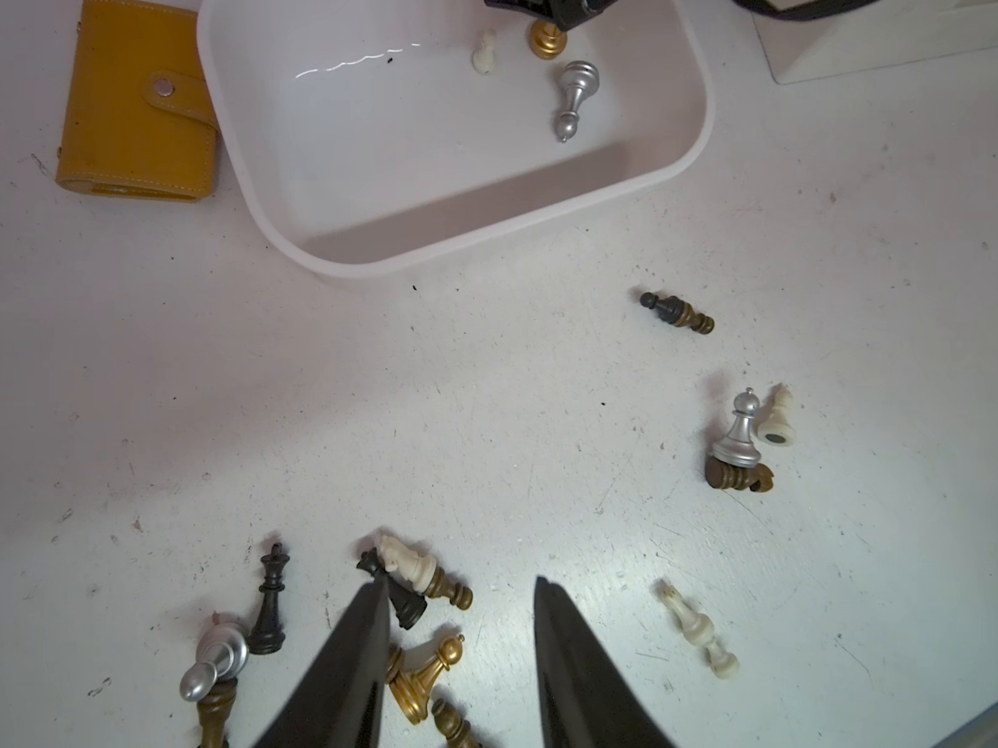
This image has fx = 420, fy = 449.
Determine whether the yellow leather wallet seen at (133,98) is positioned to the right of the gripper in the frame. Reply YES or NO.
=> NO
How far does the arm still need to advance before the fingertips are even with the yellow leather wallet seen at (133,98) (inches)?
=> 8 in
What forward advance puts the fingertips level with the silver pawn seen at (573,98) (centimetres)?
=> 26 cm
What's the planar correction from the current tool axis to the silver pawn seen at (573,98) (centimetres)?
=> right: 8 cm / up: 11 cm
